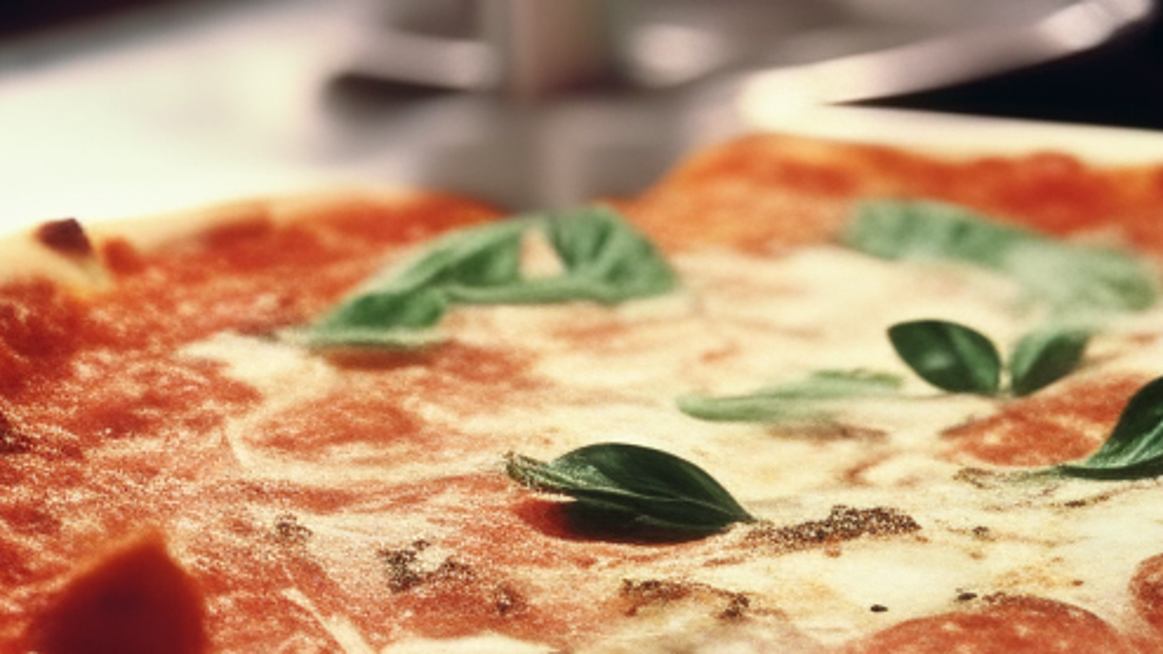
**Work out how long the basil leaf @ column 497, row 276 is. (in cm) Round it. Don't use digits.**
Six centimetres

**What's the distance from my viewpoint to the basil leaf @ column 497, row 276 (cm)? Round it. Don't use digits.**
Sixty-nine centimetres

